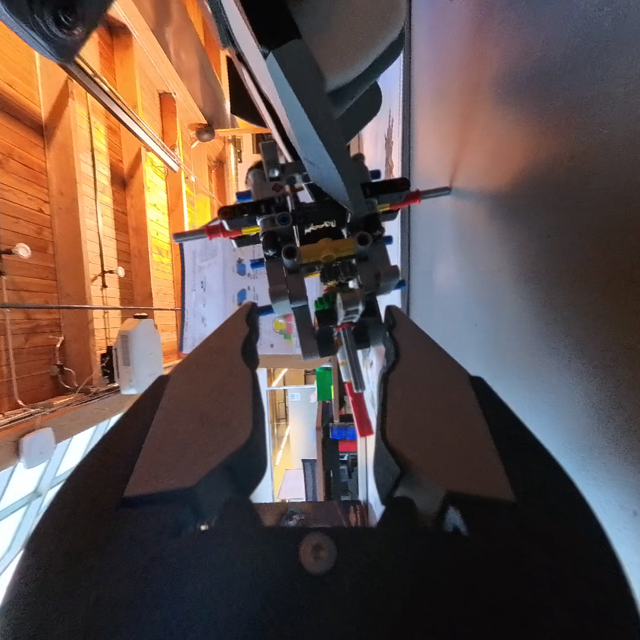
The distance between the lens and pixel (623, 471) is 6.6 centimetres.
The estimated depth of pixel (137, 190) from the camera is 452.1 centimetres.
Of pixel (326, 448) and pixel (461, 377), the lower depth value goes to pixel (461, 377).
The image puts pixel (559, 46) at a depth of 8.5 centimetres.
